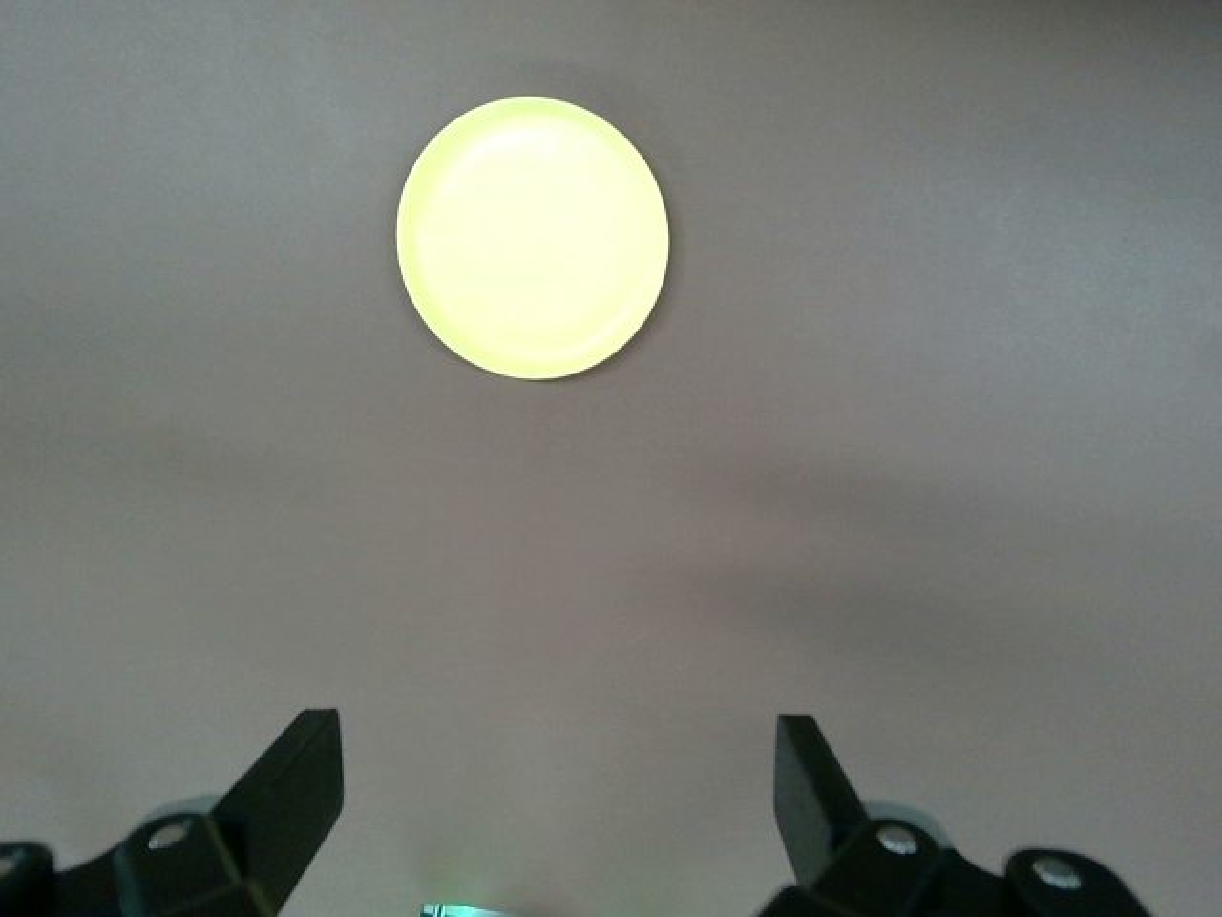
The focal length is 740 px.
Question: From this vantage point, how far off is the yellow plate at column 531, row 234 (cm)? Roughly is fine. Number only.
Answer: 51

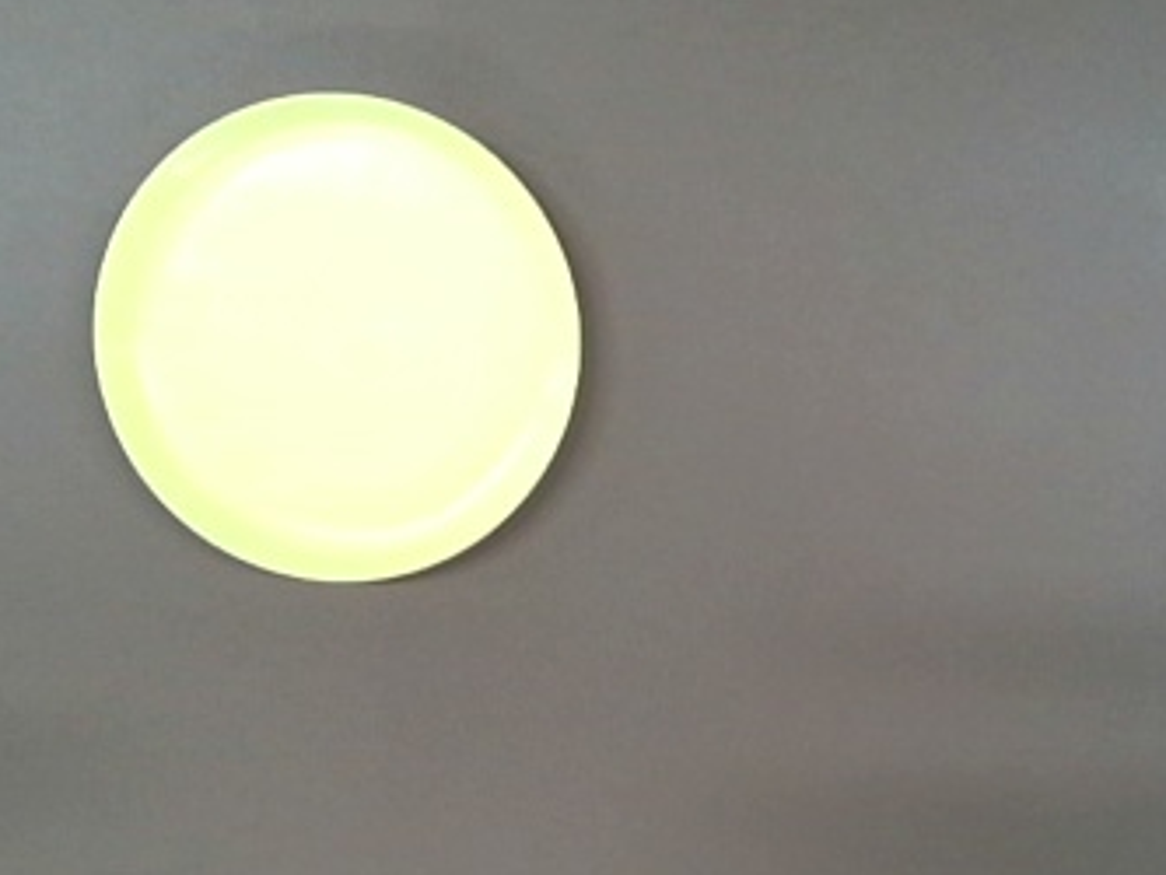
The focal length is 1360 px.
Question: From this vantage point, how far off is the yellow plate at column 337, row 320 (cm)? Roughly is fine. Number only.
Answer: 53

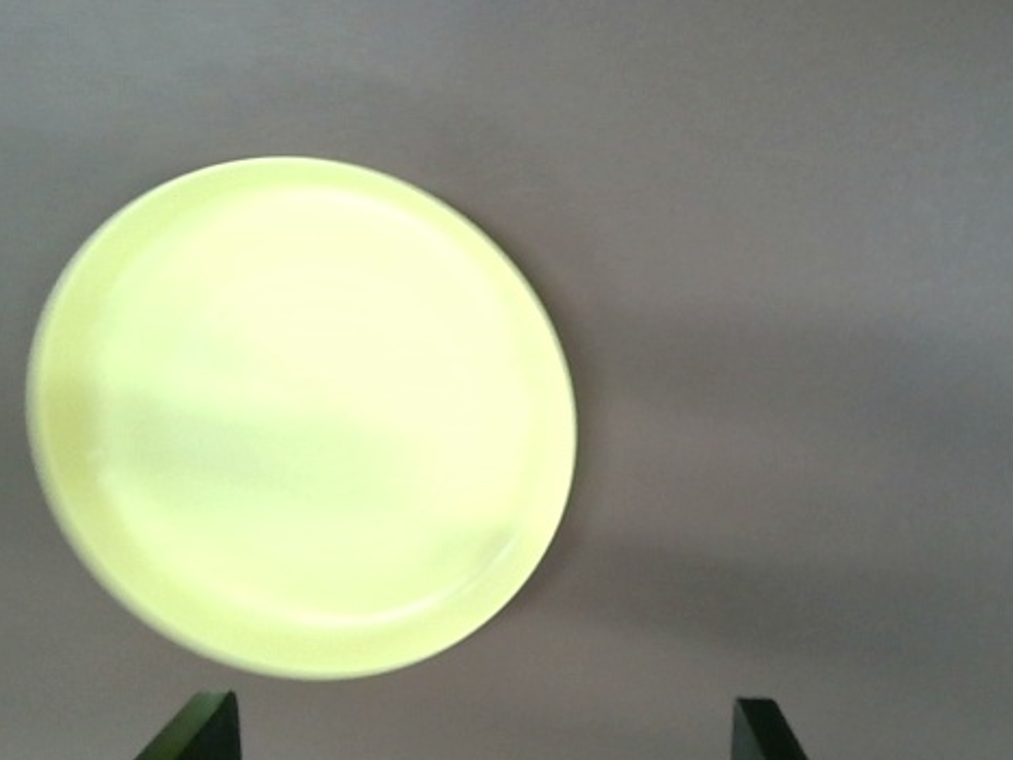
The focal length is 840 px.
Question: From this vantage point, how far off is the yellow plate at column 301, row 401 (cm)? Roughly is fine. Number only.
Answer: 30

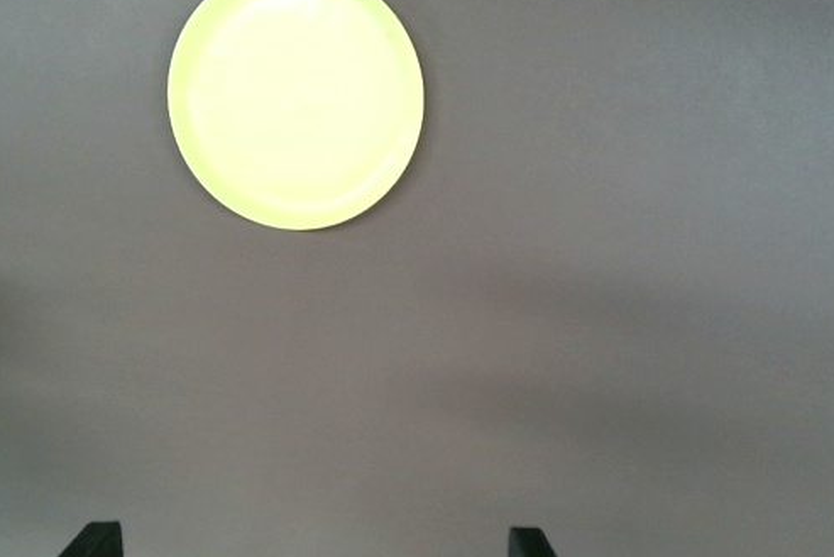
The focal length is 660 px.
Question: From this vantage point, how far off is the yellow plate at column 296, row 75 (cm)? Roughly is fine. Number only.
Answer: 48

